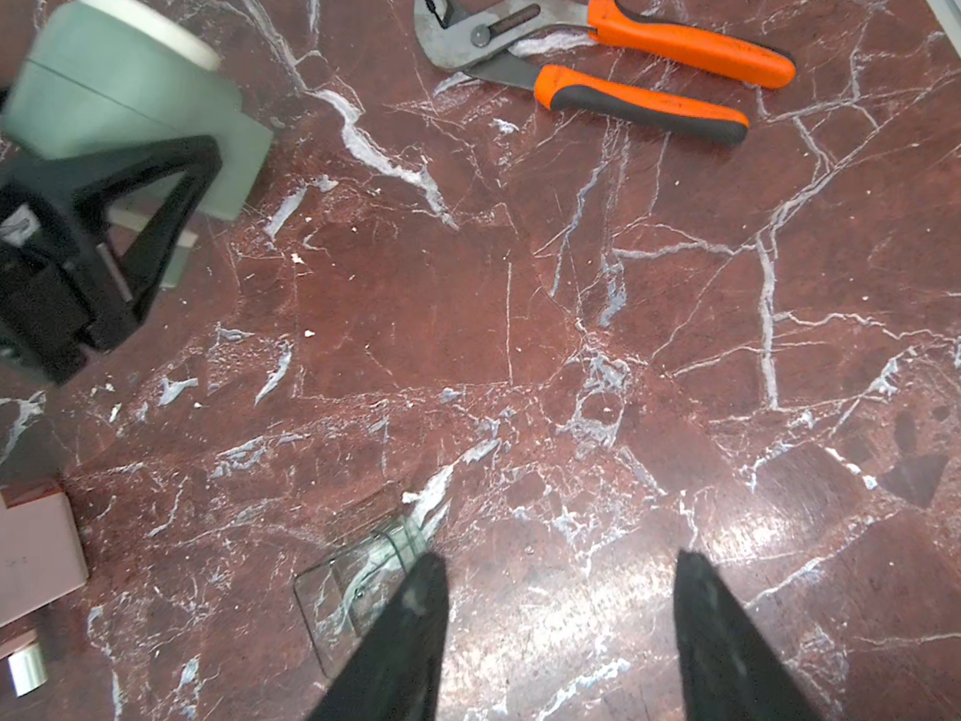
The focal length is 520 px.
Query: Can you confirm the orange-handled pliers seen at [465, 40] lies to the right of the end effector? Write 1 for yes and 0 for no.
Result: 0
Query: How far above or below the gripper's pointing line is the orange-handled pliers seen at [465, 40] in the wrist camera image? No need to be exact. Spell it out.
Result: seven centimetres up
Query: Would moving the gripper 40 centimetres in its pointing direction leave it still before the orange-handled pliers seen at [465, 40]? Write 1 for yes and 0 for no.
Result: 0
